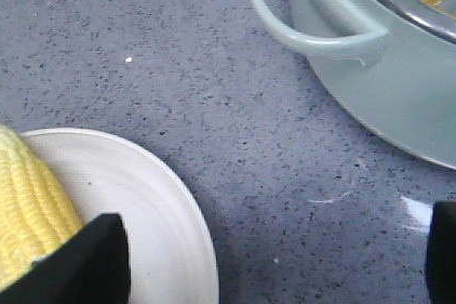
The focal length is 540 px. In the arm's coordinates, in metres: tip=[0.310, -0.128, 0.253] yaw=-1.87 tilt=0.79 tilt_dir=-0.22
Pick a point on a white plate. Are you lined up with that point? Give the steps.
White plate: pixel (108, 174)
Going straight down, the gripper lands at: (294, 301)
Offset right in the picture ≈ -0.110 m
Offset up in the picture ≈ 0.071 m
Picture right, in the arm's axes = (cos(yaw), sin(yaw)) = (cos(-1.87), sin(-1.87)) = (-0.295, -0.956)
Picture up, in the arm's axes = (-sin(yaw), cos(yaw)) = (0.956, -0.295)
Move = offset right * picture right + offset up * picture up = -0.110 * (-0.295, -0.956) + 0.071 * (0.956, -0.295) = (0.100, 0.084) m
Target = tip + move = (0.310, -0.128) + (0.100, 0.084) = (0.410, -0.044) m
Length of the move = sqrt(0.100^2 + 0.084^2) = 0.131 m
Lined up (within 0.02 m)? 0.131 >= 0.02, so no
